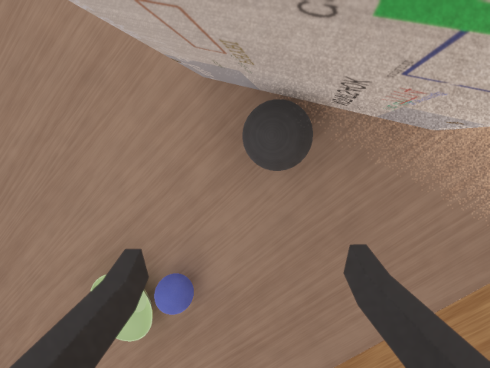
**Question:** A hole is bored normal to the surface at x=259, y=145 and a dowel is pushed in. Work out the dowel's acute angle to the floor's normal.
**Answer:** 25°

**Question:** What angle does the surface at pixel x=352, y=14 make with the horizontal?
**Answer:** 90°

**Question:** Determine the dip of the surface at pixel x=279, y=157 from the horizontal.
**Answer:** 37°

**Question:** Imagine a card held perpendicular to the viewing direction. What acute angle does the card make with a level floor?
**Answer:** 17°

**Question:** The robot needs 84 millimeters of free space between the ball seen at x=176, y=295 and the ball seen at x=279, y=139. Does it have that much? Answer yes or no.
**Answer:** yes

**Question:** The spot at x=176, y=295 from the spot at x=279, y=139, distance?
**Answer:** 181 millimeters

